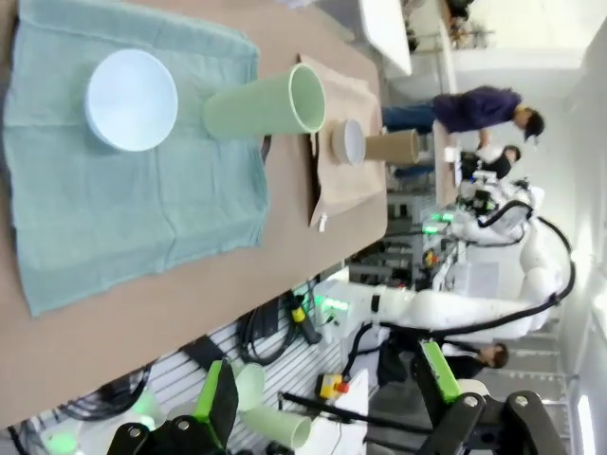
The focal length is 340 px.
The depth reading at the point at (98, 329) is 35.4 cm.
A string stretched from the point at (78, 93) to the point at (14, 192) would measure 12.4 cm.
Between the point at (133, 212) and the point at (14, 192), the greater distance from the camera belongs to the point at (133, 212).
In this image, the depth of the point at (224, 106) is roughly 41.0 cm.
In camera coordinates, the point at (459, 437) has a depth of 7.6 cm.
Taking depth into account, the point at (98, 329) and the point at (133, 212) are 14.8 cm apart.
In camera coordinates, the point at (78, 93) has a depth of 29.2 cm.
